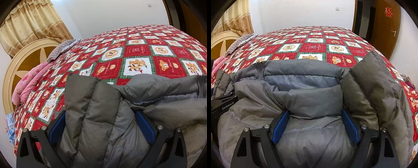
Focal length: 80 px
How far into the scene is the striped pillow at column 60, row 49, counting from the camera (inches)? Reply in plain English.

Looking through the camera, the striped pillow at column 60, row 49 is about 40.1 inches away.

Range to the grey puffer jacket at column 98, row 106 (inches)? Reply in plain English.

From the lens, the grey puffer jacket at column 98, row 106 is about 3.5 inches away.

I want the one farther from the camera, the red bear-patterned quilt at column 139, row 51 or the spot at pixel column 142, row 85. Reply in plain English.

Measured from the camera, the farther of the red bear-patterned quilt at column 139, row 51 and the spot at pixel column 142, row 85 is the red bear-patterned quilt at column 139, row 51.

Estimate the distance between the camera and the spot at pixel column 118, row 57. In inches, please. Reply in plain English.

Measured from the camera, the spot at pixel column 118, row 57 is 10.1 inches away.

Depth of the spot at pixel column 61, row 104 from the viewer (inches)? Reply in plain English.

The spot at pixel column 61, row 104 appears at a camera distance of 8.6 inches.

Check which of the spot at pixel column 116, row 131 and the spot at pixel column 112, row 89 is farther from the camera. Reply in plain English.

Comparing how far the spot at pixel column 116, row 131 and the spot at pixel column 112, row 89 are from the camera, the farther is the spot at pixel column 112, row 89.

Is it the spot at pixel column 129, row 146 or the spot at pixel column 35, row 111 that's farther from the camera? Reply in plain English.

Ranking the spot at pixel column 129, row 146 and the spot at pixel column 35, row 111 by depth, the farther comes out as the spot at pixel column 35, row 111.

